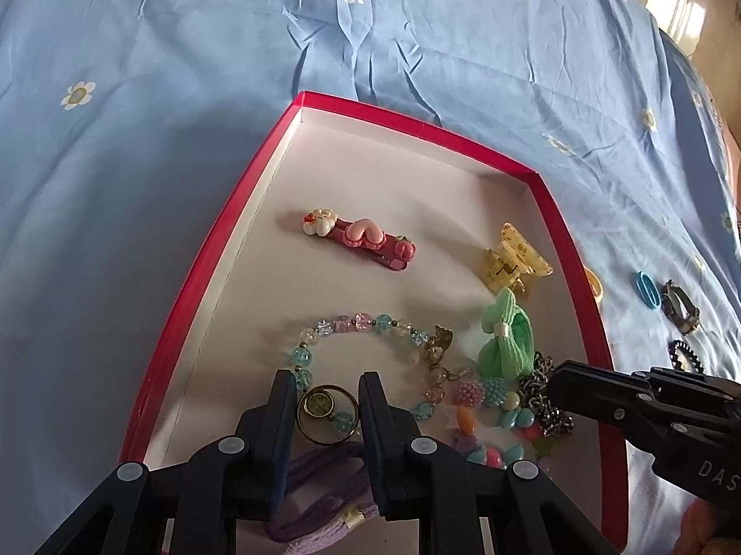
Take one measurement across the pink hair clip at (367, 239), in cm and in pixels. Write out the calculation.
Real span ≈ 5.9 cm
Opposite edges: (308, 214), (412, 258)
Span in pixels = √((412 - 308)² + (258 - 214)²) = 113 px
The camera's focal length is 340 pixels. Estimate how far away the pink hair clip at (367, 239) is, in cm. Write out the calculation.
Distance from the camera = focal length × real span / span in pixels = 340 × 5.9 / 113 = 17.8 cm
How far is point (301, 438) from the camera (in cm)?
11.8
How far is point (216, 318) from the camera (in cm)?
14.0
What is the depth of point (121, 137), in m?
0.232
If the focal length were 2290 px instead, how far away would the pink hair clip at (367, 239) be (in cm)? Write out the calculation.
Distance from the camera = focal length × real span / span in pixels = 2290 × 5.9 / 113 = 119.6 cm
